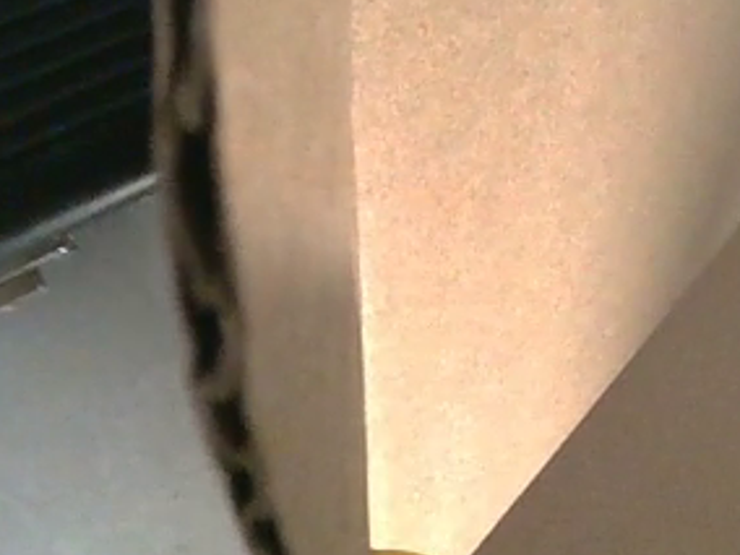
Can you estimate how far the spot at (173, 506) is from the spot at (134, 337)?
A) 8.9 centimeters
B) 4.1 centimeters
B
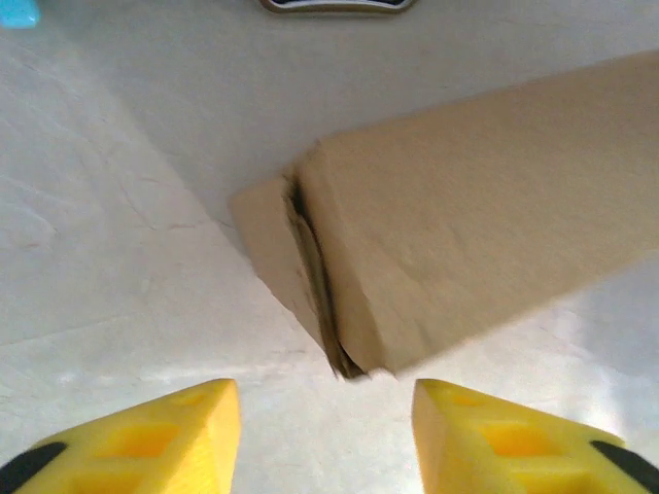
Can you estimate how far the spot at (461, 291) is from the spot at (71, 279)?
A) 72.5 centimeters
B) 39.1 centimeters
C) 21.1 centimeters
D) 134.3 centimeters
C
